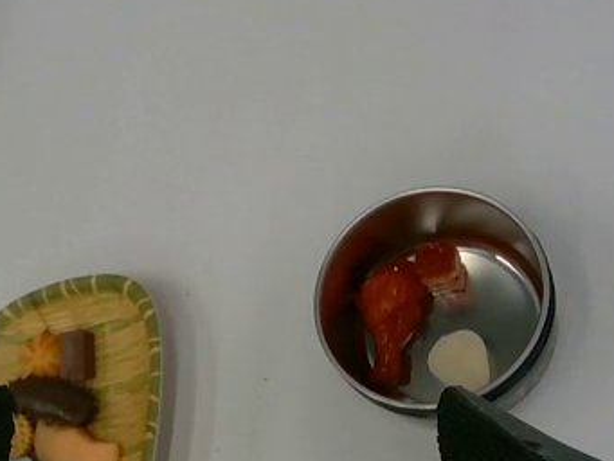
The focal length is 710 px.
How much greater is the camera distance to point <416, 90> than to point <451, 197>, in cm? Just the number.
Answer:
9.6
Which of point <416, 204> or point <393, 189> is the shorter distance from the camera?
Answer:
point <416, 204>
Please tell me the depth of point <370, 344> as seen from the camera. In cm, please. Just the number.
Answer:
41.1
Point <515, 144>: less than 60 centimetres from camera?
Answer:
yes
